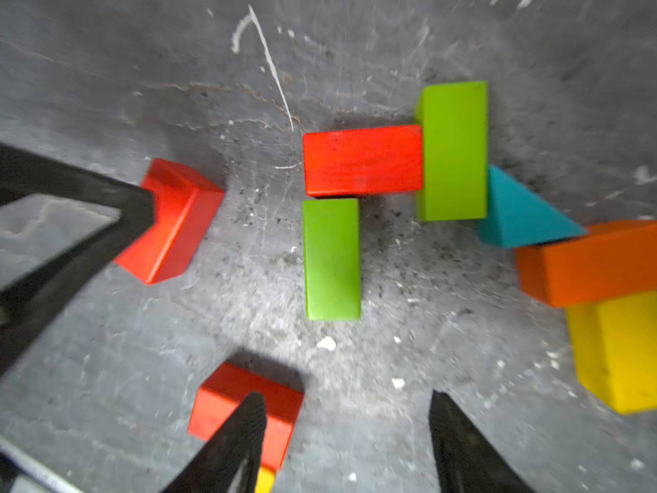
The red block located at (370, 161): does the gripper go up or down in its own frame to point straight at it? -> For pointing at the red block located at (370, 161), the required vertical shift in the gripper frame is up.
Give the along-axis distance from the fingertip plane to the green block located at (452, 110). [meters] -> Estimated 0.082 m.
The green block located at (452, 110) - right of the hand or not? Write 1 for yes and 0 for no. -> 1
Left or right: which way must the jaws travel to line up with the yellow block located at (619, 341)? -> That's right.
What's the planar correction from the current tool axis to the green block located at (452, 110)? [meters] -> It's 0.046 m right and 0.083 m up in the gripper's frame.
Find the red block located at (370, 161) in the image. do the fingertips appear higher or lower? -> In the image, the fingertips appear lower than the red block located at (370, 161).
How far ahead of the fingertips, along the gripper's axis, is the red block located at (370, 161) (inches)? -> 3.0 in ahead.
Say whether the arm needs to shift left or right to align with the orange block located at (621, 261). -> The orange block located at (621, 261)? right.
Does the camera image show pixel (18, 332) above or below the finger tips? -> In the camera image, pixel (18, 332) is above the finger tips.
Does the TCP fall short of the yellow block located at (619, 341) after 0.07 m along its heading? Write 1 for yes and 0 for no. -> 0
